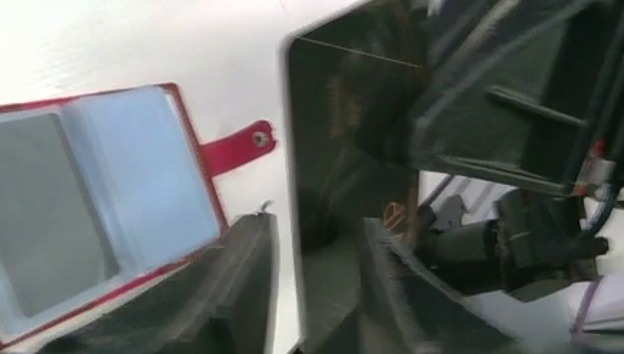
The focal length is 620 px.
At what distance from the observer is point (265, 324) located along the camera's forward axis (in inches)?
5.39

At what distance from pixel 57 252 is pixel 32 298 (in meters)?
0.023

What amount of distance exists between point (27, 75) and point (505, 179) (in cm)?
24.0

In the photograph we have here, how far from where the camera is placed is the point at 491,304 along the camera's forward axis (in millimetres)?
626

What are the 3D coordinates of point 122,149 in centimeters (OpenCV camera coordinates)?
(-9.9, -1.4, 32.8)

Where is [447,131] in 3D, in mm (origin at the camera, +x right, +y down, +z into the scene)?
(35, -12, 157)

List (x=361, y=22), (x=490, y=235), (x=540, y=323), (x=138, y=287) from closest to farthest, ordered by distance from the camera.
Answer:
(x=361, y=22) < (x=138, y=287) < (x=490, y=235) < (x=540, y=323)

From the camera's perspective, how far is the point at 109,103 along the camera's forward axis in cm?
33.0

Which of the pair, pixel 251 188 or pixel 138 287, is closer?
pixel 138 287

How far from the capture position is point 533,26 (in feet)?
0.553

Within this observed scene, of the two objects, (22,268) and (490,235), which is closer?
(22,268)

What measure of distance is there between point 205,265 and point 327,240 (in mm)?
45

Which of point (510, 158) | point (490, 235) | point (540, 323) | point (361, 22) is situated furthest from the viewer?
point (540, 323)

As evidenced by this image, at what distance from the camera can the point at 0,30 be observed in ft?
0.998

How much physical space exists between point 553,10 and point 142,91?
9.74 inches

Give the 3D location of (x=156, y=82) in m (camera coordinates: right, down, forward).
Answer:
(-0.093, -0.057, 0.373)

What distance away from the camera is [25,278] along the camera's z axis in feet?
0.899

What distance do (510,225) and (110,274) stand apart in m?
0.314

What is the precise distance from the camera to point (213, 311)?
0.087m

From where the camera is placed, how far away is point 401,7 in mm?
141

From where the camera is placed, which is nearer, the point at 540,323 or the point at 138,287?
the point at 138,287

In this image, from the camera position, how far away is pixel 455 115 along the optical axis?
157 millimetres

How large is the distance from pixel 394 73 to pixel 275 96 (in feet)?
1.036
